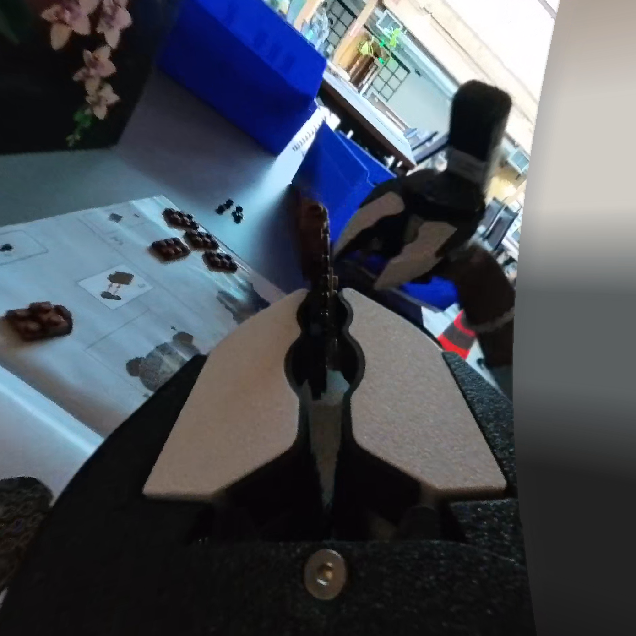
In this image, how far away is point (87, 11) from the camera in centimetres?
20.6

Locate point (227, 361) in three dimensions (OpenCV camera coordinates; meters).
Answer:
(-0.022, 0.011, 0.094)

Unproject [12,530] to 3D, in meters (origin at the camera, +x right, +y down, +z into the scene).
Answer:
(-0.091, 0.064, 0.114)

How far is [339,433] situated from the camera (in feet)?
0.817

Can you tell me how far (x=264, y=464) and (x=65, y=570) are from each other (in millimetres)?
32

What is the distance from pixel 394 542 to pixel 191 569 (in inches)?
1.15

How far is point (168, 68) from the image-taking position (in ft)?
1.786

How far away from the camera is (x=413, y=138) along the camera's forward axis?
131.37 inches

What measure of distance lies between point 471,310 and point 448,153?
16.0 centimetres

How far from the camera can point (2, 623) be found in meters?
0.050

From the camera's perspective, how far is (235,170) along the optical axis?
466 mm

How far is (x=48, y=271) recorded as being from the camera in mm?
192

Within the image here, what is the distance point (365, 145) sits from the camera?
1803mm

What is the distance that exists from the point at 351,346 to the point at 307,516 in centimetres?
12.7

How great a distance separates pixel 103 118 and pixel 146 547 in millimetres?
315

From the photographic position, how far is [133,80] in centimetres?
27.6

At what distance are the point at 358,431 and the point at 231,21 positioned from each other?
2.044 ft

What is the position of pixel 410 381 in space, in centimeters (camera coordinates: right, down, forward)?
(2.2, 1.5, 8.5)
